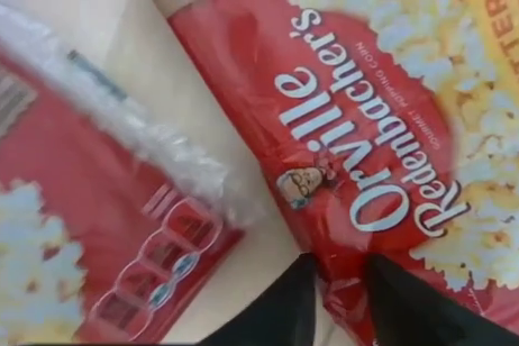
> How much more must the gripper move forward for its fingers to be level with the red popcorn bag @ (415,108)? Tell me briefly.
0.5 centimeters in the pointing direction.
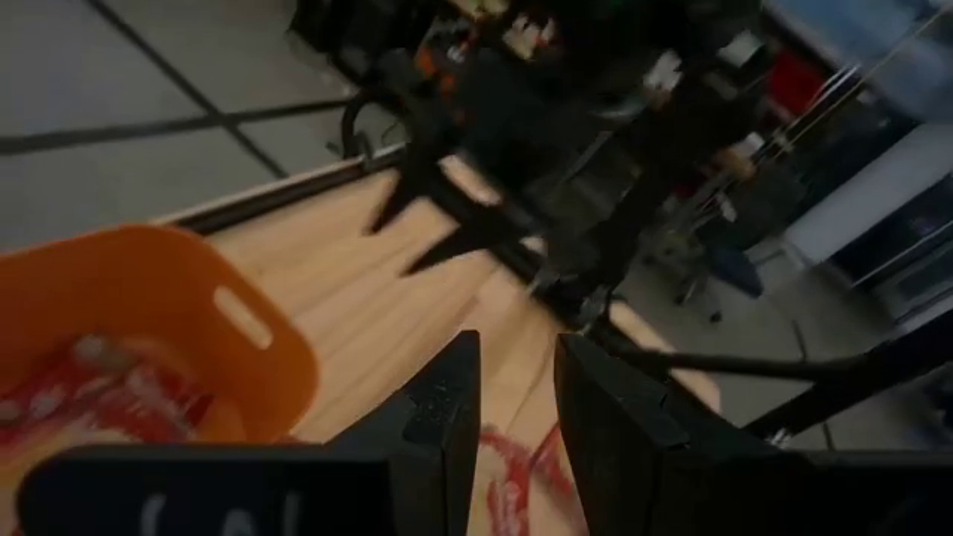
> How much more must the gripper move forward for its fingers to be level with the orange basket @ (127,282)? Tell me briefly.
23.2 centimeters in the pointing direction.
